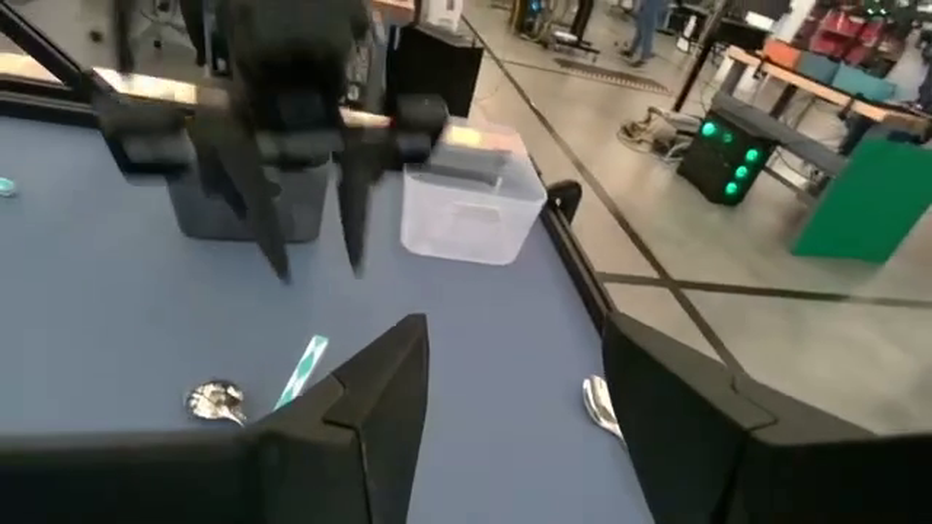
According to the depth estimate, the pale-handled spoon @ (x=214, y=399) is 0.305 metres from the camera.
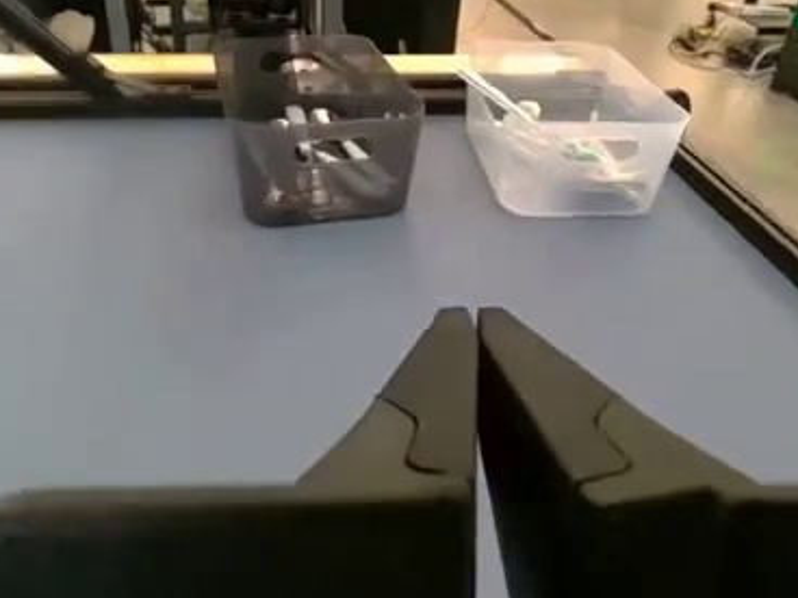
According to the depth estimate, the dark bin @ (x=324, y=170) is 0.495 metres from the camera.
